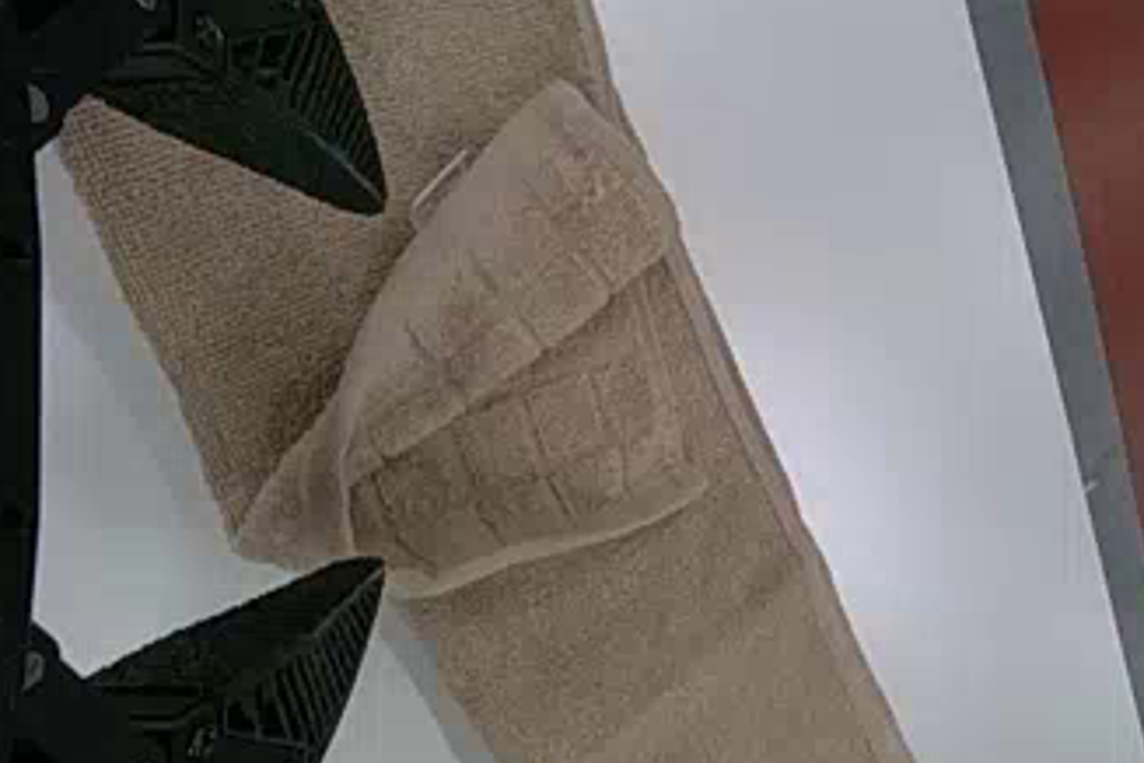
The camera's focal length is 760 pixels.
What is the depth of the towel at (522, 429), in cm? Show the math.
True span ≈ 19.1 cm
Edge pixels: (240, 551), (722, 343)
Span in the image = √((722 - 240)² + (551 - 343)²) = 525 px
Distance from the camera = focal length × true span / span in the image = 760 × 19.1 / 525 = 27.6 cm
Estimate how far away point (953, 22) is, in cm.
41.0
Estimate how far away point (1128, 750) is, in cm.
54.1
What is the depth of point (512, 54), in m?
0.273
